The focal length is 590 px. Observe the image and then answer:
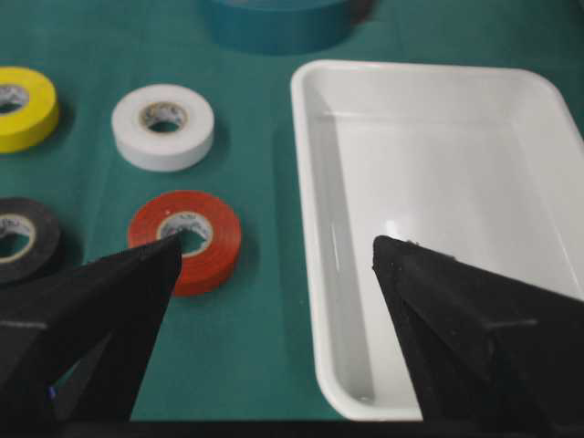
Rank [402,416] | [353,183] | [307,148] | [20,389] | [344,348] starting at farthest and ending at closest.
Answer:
[353,183] > [307,148] > [344,348] > [402,416] > [20,389]

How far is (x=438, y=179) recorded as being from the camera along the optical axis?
1.516ft

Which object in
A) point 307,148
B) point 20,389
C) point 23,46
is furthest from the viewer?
point 23,46

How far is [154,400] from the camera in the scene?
0.337 m

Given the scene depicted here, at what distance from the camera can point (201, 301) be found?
0.377 meters

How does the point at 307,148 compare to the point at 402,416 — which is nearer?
the point at 402,416

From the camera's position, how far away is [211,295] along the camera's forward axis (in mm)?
380

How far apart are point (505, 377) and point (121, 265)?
77 mm

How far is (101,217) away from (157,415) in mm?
146

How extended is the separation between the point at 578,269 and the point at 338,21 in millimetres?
294

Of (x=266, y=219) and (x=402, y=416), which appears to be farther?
(x=266, y=219)

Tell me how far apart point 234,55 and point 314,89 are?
0.325ft

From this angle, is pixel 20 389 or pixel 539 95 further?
pixel 539 95

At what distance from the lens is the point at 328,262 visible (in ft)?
1.293

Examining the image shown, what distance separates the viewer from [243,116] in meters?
0.480

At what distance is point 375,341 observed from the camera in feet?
1.221

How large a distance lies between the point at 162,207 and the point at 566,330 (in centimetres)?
33.5

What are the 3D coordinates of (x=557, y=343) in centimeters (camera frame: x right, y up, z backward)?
(3.7, -1.6, -8.0)

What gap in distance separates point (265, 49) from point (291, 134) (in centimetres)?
10.2

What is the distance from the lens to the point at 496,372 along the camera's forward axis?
8.2 cm

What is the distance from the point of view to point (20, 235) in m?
0.390

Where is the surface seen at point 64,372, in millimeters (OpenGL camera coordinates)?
(-36, -23, -93)

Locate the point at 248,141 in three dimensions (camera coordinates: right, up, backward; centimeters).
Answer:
(-3.2, 6.7, -46.4)
